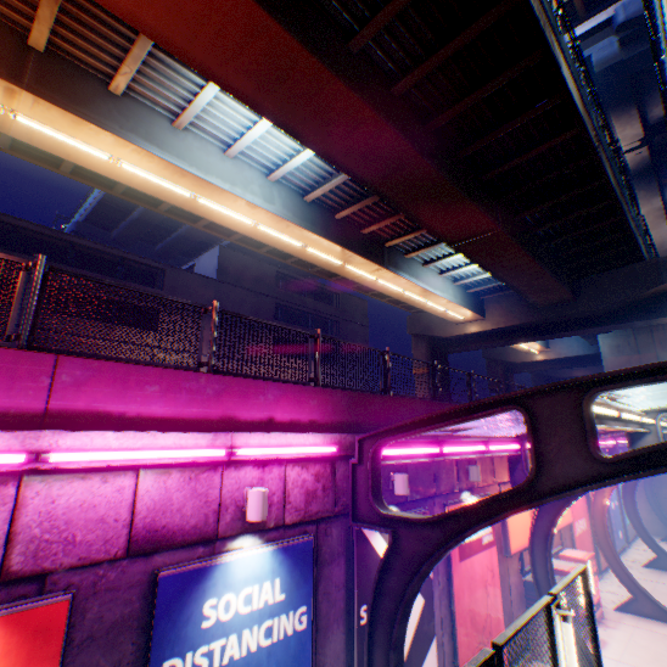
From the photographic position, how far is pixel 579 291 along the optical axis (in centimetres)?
2268

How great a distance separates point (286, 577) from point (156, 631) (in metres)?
2.01

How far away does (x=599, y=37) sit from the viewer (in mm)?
24992

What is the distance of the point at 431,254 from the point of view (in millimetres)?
20577

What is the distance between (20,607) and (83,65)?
38.8 ft

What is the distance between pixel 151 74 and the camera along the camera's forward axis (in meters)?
10.2

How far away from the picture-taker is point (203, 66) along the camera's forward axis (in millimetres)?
8207

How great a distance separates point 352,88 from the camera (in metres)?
8.93

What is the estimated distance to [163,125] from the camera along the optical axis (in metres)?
11.2

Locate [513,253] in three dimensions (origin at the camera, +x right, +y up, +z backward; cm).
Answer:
(783, 352, -1694)

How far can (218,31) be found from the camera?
7.47 m

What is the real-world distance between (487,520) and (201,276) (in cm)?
2779

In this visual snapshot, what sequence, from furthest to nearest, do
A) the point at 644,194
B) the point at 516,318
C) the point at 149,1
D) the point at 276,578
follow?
the point at 644,194
the point at 516,318
the point at 149,1
the point at 276,578

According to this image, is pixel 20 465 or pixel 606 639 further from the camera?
pixel 606 639

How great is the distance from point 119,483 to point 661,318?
2630 cm

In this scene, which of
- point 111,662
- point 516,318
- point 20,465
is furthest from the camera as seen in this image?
point 516,318

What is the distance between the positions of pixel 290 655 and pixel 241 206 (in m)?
12.2

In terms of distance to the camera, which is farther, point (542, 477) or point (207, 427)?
point (207, 427)

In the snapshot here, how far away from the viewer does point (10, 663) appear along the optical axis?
381 centimetres

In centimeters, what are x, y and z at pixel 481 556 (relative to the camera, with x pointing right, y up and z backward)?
(397, -598, -1071)

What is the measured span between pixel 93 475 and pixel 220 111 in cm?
1072

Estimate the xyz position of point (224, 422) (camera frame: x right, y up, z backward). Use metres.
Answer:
(-1.67, -1.36, -6.01)

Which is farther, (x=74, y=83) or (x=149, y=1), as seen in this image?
(x=74, y=83)
